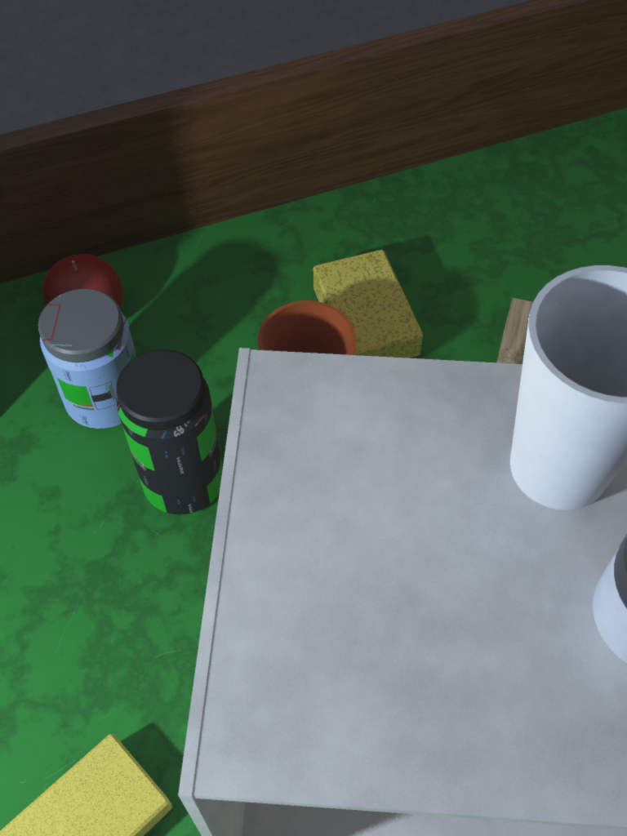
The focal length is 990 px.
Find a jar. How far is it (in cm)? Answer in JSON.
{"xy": [86, 353], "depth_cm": 75.6}
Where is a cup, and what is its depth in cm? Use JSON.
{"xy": [564, 414], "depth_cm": 41.5}
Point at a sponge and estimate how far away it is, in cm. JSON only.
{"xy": [371, 304], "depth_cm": 87.0}
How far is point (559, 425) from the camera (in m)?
0.425
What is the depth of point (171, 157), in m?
0.886
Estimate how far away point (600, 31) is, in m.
0.953
